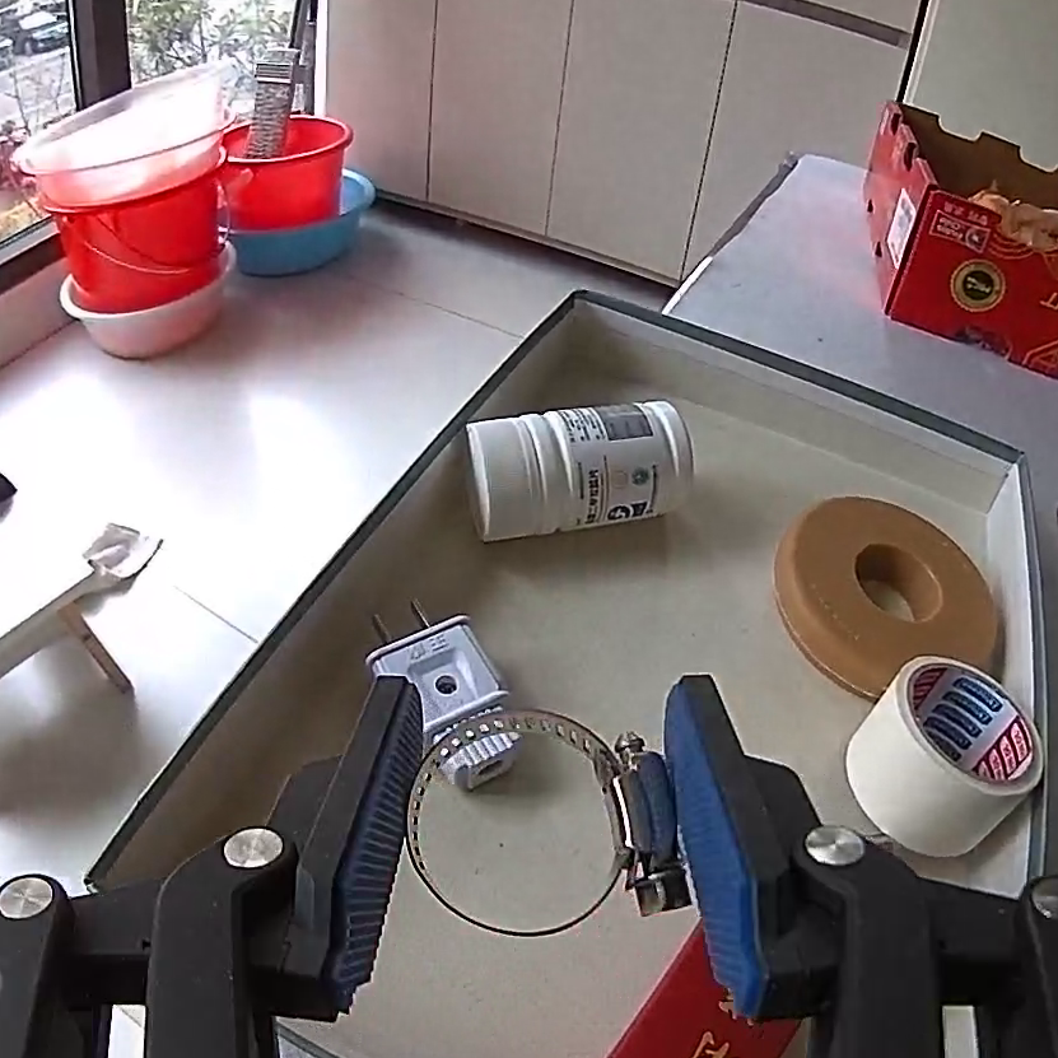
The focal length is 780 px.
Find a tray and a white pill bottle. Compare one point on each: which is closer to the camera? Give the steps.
Tray: pixel (479, 1026), depth ≈ 14.9 cm
White pill bottle: pixel (613, 464), depth ≈ 24.3 cm
Comparison: 14.9 < 24.3
Closer: tray
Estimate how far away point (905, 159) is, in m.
0.426
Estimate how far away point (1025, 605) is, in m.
0.227
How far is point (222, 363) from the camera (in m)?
1.208
